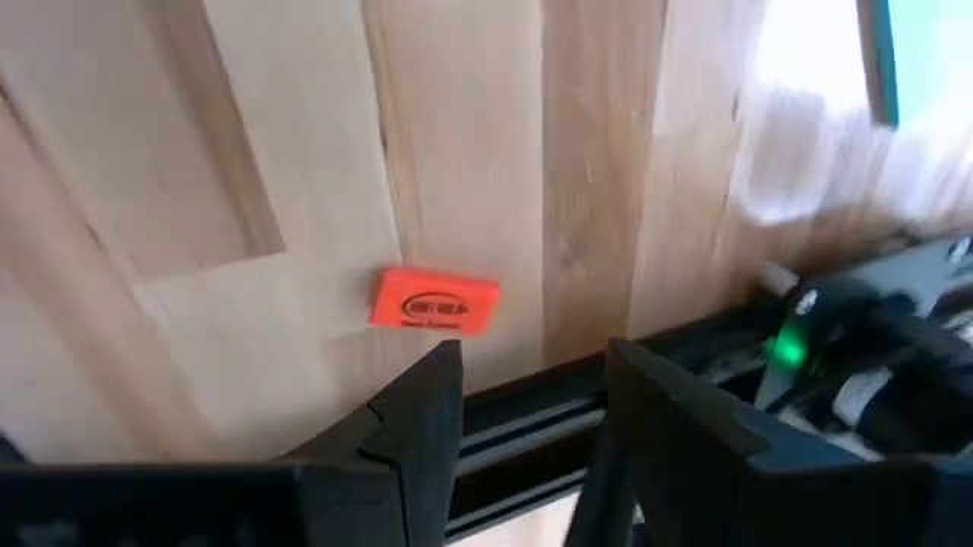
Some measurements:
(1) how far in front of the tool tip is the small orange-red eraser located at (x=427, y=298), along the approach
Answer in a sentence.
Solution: Along where the gripper points, the separation between its tips and the small orange-red eraser located at (x=427, y=298) is 7 centimetres.
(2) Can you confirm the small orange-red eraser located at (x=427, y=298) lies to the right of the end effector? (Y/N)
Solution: N
